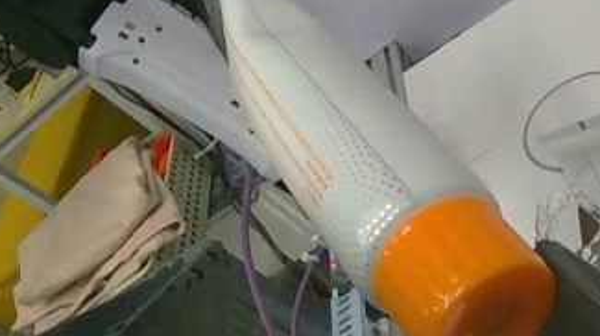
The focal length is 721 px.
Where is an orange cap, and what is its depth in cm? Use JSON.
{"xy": [462, 281], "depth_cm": 11.8}
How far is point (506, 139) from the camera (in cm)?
69.0
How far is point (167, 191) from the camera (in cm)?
89.9
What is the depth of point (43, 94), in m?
2.23
